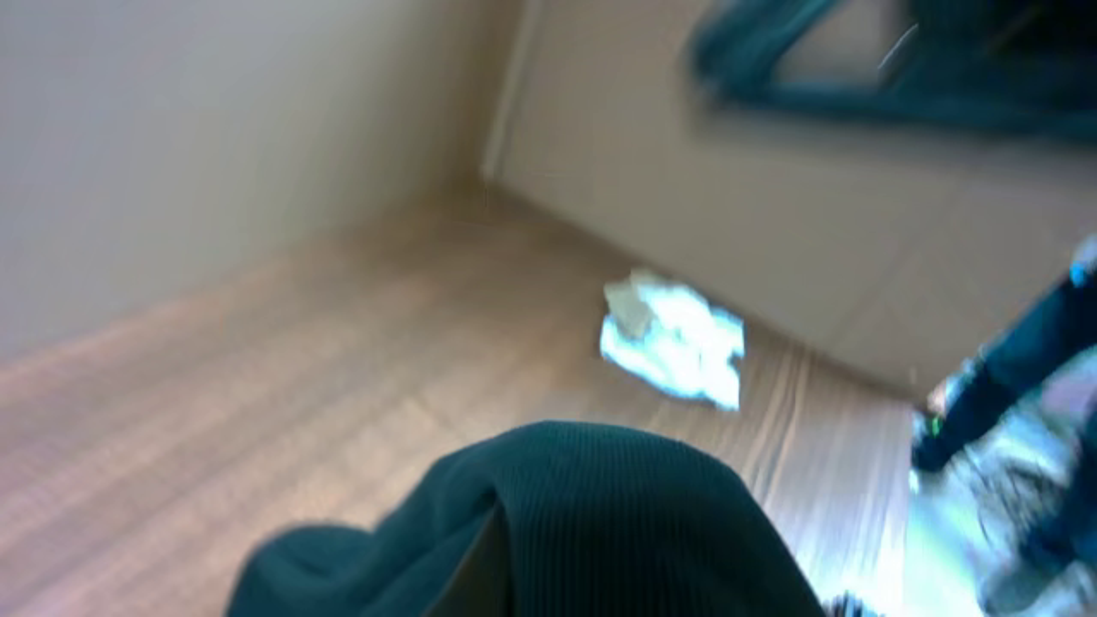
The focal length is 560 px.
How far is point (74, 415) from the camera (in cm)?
48.5
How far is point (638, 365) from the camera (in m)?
0.700
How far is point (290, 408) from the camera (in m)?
0.541
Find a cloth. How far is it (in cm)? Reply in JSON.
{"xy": [672, 340], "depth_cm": 70.1}
